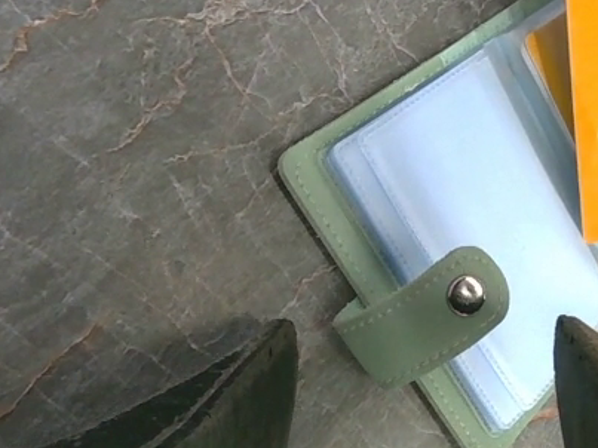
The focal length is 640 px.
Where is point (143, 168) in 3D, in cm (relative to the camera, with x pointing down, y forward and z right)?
(-1.2, 15.0, -3.3)

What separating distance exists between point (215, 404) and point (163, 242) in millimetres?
61

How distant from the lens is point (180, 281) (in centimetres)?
15.1

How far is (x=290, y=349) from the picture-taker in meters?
0.14

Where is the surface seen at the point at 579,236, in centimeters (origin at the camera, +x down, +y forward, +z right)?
(0.4, 18.9, 8.8)

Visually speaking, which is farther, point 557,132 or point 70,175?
point 557,132

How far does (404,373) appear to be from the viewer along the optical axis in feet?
0.50

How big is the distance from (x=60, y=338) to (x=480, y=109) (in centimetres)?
11.9

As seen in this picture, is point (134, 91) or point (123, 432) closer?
point (123, 432)

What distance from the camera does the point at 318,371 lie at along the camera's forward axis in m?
0.16

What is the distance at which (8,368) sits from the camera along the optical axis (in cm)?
13.7

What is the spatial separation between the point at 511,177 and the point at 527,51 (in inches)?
1.51

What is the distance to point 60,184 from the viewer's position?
14.4cm

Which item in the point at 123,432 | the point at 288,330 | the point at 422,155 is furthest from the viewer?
the point at 422,155

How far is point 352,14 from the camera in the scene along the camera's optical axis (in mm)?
175

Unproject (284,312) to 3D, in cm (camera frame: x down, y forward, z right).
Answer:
(2.2, 16.0, -0.3)

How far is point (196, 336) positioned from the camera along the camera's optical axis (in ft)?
0.50

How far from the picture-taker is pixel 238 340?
0.15m

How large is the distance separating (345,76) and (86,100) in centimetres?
6.3

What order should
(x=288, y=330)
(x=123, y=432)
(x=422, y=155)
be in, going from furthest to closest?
(x=422, y=155)
(x=288, y=330)
(x=123, y=432)

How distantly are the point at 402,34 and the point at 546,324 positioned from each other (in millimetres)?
94

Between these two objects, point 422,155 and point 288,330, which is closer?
point 288,330

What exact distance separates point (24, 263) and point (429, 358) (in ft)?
0.29
